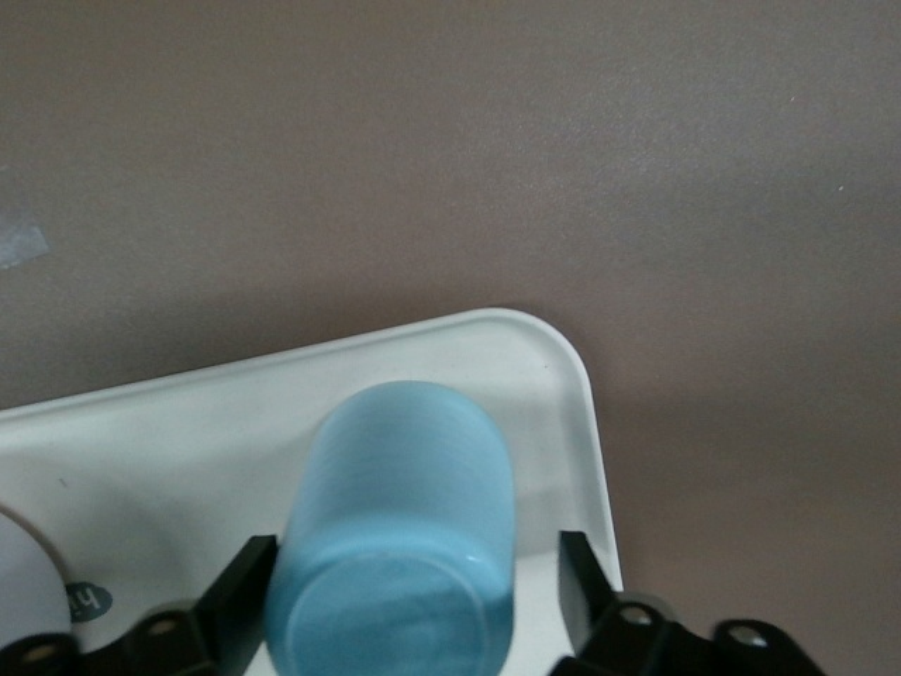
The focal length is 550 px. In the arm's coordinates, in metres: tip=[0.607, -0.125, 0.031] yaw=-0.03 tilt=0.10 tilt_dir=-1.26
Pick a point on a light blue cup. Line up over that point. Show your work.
Light blue cup: pixel (392, 585)
Spot straight below the gripper: (420, 550)
Offset right in the picture ≈ -0.005 m
Offset up in the picture ≈ 0.019 m (measured parallel to the ground, though from here the point appears below the landing spot)
Picture right, in the arm's axes = (cos(yaw), sin(yaw)) = (cos(-0.03), sin(-0.03)) = (1.000, -0.030)
Picture up, in the arm's axes = (-sin(yaw), cos(yaw)) = (0.030, 1.000)
Move = offset right × picture right + offset up × picture up = -0.005 × (1.000, -0.030) + 0.019 × (0.030, 1.000) = (-0.004, 0.019) m
Goal = tip + move = (0.607, -0.125) + (-0.004, 0.019) = (0.603, -0.106) m
Distance to move = √((-0.004)² + 0.019²) = 0.019 m
Lined up before the move (within 0.02 m)? 0.019 < 0.02, so yes
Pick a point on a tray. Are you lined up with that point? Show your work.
Tray: pixel (145, 482)
Spot straight below the gripper: (420, 550)
Offset right in the picture ≈ -0.100 m
Offset up in the picture ≈ 0.009 m
Picture right, in the arm's axes = (cos(yaw), sin(yaw)) = (cos(-0.03), sin(-0.03)) = (1.000, -0.030)
Picture up, in the arm's axes = (-sin(yaw), cos(yaw)) = (0.030, 1.000)
Move = offset right × picture right + offset up × picture up = -0.100 × (1.000, -0.030) + 0.009 × (0.030, 1.000) = (-0.100, 0.012) m
Goal = tip + move = (0.607, -0.125) + (-0.100, 0.012) = (0.507, -0.113) m
Distance to move = √((-0.100)² + 0.012²) = 0.101 m
Lined up (within 0.02 m)? 0.101 ≥ 0.02, so no
